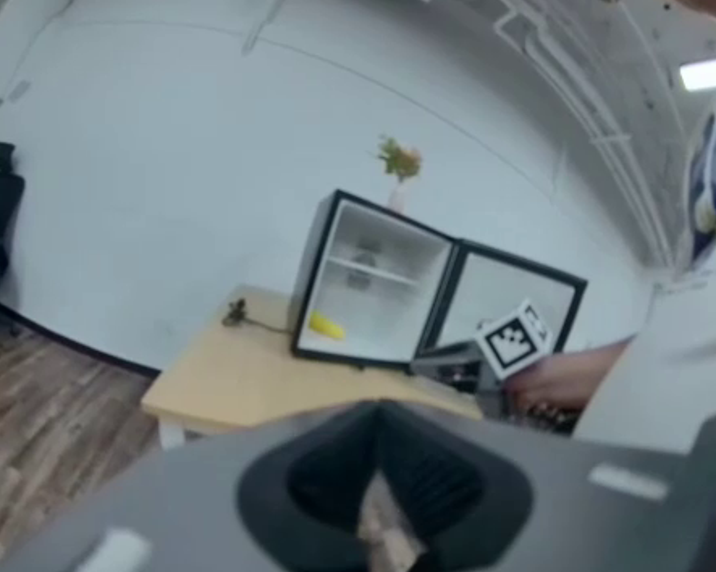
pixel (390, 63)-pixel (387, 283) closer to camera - Pixel (387, 283)
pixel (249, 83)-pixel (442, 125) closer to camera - Pixel (249, 83)
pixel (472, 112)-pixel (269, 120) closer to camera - Pixel (269, 120)
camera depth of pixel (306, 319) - 640 mm
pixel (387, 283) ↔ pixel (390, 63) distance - 1430 mm
